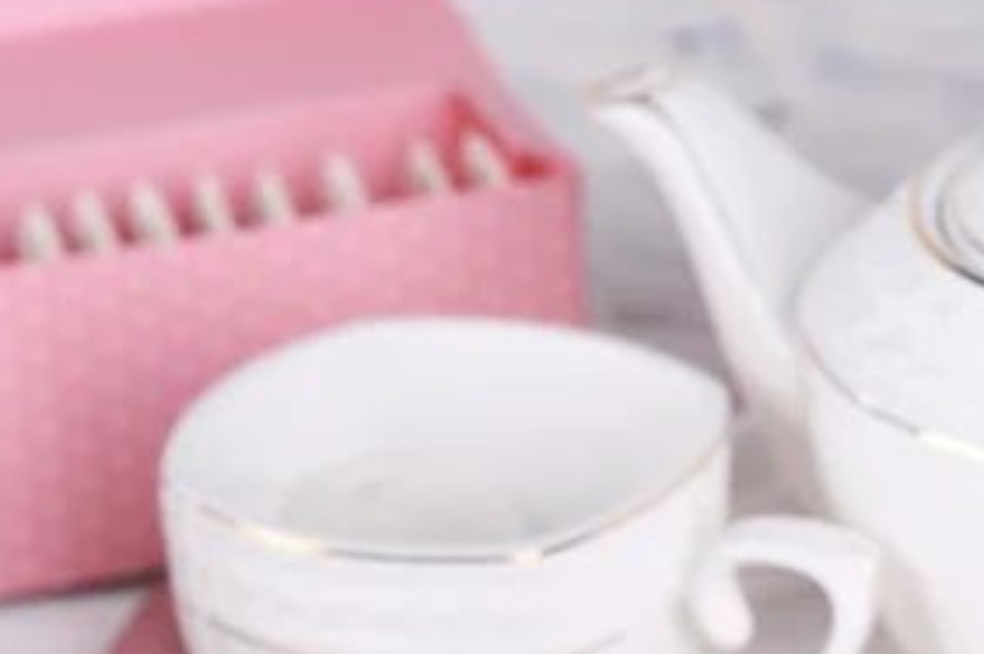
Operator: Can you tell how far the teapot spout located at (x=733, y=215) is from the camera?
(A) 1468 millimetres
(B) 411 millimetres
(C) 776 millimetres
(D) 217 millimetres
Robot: C
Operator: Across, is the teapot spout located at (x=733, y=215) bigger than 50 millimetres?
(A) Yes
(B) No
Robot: B
